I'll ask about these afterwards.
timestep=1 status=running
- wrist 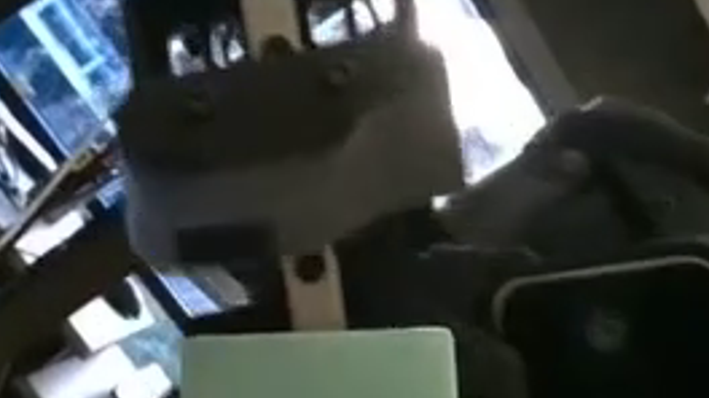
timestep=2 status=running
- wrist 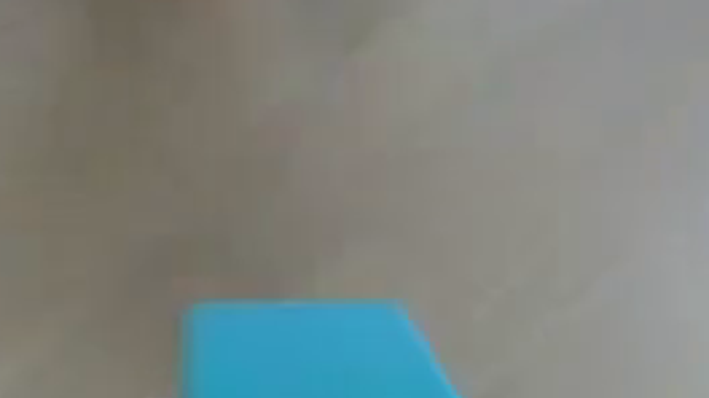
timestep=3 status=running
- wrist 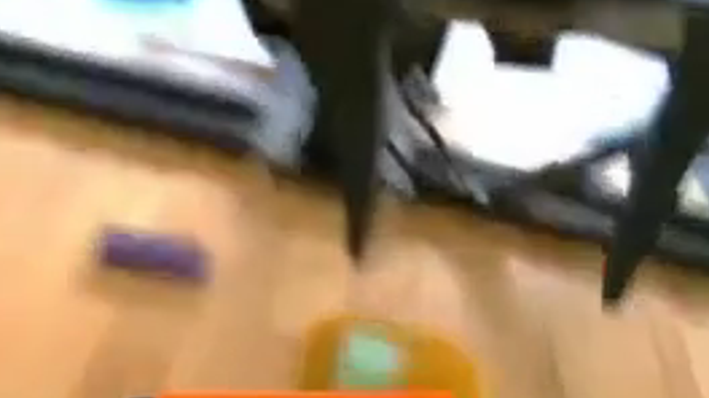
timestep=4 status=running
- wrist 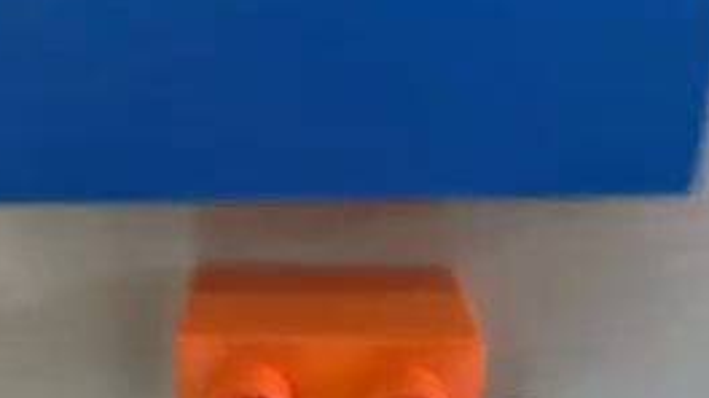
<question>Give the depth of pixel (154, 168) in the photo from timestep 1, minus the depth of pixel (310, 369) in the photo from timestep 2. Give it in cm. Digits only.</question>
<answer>5.0</answer>
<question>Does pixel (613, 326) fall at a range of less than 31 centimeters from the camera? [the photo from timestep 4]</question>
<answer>Yes.</answer>
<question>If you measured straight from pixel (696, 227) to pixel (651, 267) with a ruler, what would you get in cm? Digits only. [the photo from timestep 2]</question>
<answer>1.1</answer>
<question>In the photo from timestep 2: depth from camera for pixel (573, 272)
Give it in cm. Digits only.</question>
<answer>17.6</answer>
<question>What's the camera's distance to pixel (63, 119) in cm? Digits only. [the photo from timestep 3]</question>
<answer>70.9</answer>
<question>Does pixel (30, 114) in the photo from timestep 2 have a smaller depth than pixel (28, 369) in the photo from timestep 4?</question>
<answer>No.</answer>
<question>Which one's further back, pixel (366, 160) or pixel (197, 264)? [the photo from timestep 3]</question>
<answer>pixel (197, 264)</answer>
